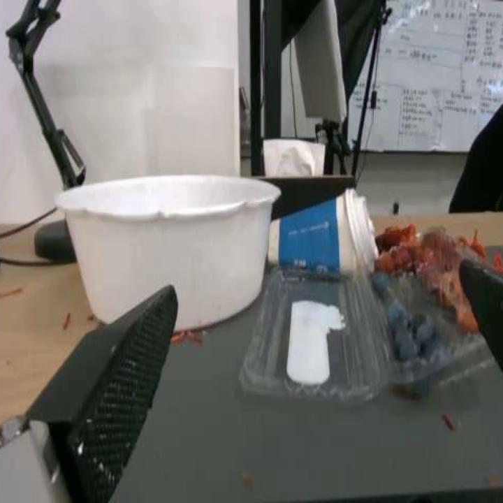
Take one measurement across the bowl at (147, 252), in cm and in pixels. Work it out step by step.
Physical size ~ 18.2 cm
Endpoints: (75, 252), (266, 252)
Size in pixels = 266 - 75 = 191 px
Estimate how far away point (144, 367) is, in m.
0.098
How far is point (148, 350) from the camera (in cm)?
10.0
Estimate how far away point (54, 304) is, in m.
0.372
